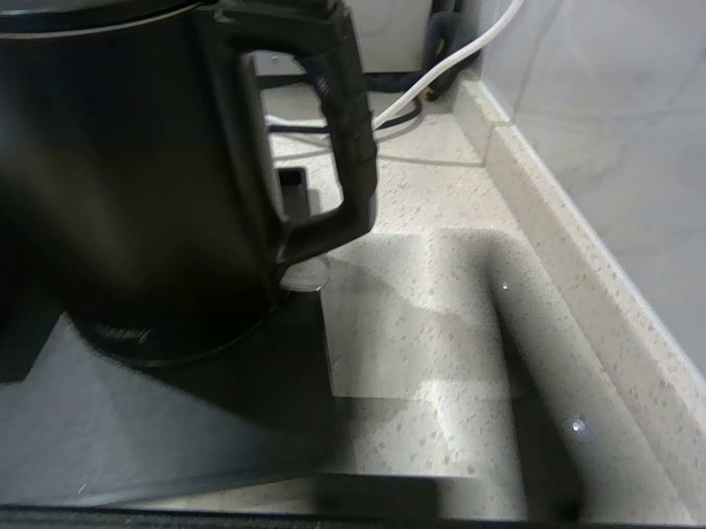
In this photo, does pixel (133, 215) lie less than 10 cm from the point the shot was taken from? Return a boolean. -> False
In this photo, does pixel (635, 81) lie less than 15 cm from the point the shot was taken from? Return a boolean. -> False
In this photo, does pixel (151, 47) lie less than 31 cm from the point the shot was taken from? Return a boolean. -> True
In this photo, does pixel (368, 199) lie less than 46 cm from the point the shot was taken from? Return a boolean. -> True
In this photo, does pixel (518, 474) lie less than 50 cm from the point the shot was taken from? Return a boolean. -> True
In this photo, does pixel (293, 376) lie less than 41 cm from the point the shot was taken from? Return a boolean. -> True
